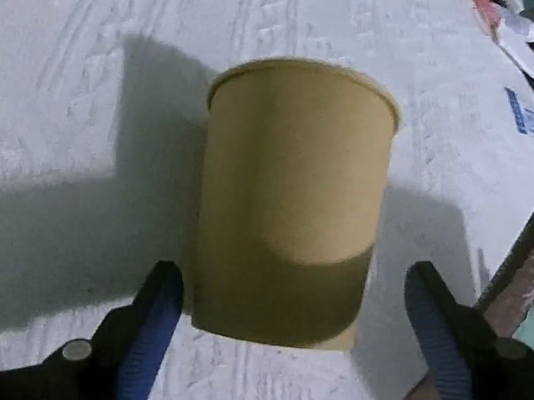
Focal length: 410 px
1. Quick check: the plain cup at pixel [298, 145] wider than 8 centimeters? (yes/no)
no
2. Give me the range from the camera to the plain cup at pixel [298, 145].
~11.1 centimeters
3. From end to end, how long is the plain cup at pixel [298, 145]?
~8.0 centimeters
